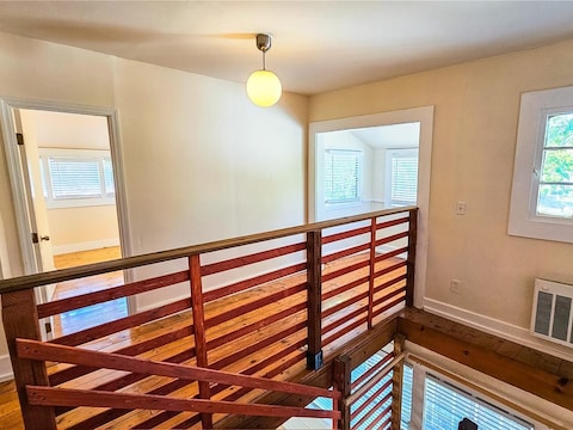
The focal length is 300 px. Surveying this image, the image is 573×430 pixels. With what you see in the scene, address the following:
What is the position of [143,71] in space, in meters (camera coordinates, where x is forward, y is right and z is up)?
(2.82, -1.25, 1.28)

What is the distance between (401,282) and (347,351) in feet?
4.22

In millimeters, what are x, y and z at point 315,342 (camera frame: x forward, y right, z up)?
(2221, 229, -943)

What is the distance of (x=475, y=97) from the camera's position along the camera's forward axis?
8.01ft

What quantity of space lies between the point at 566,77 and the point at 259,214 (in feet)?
10.2

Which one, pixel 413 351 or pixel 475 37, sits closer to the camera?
pixel 475 37

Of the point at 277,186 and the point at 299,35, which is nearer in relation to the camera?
the point at 299,35

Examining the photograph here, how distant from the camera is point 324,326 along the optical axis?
2.50m

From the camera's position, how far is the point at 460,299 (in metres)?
2.72

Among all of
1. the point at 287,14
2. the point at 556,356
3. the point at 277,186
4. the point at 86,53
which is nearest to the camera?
the point at 287,14

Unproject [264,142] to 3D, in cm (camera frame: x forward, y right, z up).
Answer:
(369, -24, 88)

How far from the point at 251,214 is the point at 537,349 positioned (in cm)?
305

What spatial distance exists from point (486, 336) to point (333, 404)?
1454 millimetres

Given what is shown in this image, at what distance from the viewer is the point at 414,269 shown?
3013 millimetres

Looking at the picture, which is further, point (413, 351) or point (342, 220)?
point (413, 351)

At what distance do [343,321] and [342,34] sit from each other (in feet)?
7.09

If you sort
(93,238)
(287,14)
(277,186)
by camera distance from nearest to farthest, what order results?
(287,14) → (277,186) → (93,238)

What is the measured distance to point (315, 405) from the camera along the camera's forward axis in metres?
4.07

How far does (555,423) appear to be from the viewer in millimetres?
1983

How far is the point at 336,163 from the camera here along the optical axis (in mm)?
4530

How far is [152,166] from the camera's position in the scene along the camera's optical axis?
2.94 m

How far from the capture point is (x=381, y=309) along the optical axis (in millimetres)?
2757

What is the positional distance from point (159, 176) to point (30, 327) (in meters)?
1.98
